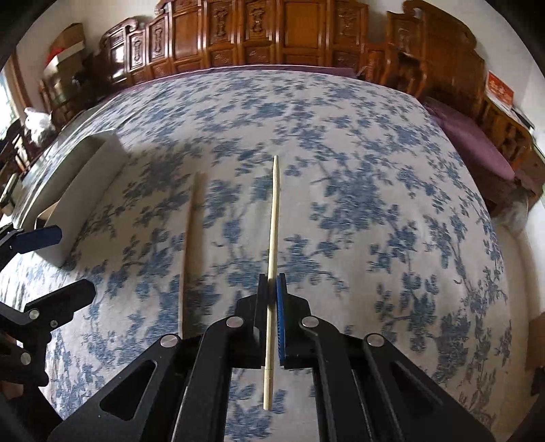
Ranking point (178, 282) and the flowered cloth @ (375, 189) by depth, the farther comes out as the flowered cloth @ (375, 189).
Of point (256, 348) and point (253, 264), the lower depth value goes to point (256, 348).
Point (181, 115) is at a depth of 32.2 centimeters.
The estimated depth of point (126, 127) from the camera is 33.1 centimeters.
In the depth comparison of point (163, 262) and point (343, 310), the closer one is point (343, 310).
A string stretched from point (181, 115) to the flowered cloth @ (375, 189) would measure 34.7 centimeters.
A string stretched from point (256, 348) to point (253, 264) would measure 9.5 centimeters.
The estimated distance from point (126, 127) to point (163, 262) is 36.9 centimeters.
